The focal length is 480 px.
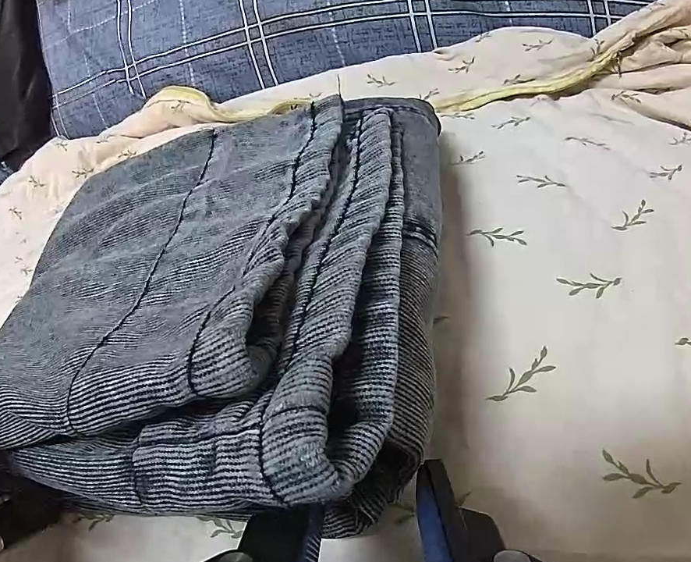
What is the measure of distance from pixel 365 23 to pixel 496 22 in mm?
116

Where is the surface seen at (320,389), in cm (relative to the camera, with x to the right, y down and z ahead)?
(-0.5, 2.3, 9.9)

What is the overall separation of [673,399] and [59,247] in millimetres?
274

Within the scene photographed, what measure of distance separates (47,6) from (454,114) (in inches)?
21.44

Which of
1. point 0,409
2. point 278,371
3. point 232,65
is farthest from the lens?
point 232,65

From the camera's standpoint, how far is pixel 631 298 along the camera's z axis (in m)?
0.167

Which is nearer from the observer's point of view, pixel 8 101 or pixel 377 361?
pixel 377 361

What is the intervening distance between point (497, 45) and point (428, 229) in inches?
11.36

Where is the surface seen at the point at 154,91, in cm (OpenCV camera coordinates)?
(-21.1, -21.6, 47.7)

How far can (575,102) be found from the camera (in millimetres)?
305

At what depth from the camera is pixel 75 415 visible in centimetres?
11.3

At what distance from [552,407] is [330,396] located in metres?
0.085

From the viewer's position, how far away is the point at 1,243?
1.477ft

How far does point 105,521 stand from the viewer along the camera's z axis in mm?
164

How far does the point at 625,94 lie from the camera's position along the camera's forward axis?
0.956 feet

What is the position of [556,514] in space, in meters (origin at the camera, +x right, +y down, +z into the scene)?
(0.064, 0.069, 0.122)

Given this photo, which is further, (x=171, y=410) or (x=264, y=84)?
(x=264, y=84)

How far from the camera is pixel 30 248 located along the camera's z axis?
390mm

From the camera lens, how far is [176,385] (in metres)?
0.104

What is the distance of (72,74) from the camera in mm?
491

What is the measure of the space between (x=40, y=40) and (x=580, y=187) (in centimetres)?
64.6

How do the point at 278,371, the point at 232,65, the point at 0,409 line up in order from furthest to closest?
the point at 232,65, the point at 0,409, the point at 278,371

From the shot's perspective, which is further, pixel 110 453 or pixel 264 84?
pixel 264 84
